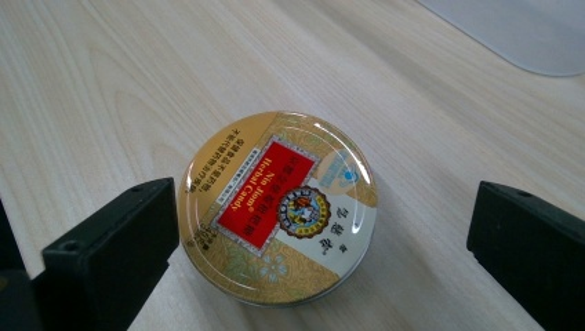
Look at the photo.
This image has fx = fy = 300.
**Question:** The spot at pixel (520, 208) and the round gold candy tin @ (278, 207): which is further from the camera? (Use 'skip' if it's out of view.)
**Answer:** the round gold candy tin @ (278, 207)

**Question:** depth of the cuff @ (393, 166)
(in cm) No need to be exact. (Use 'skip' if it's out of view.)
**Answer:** skip

